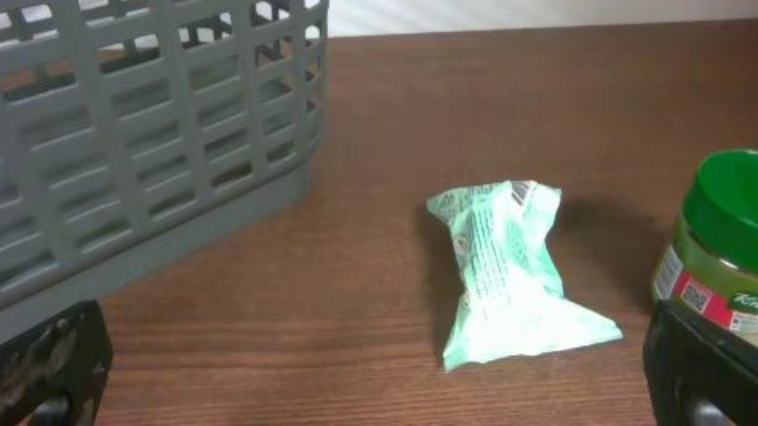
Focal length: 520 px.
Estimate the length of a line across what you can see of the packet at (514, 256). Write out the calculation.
Physical size ≈ 9.7 cm
Edge pixels: (500, 181), (532, 354)
Size in the image = √((532 − 500)² + (354 − 181)²) = 176 px
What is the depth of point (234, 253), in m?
0.322
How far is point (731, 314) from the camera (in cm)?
23.8
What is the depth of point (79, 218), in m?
0.260
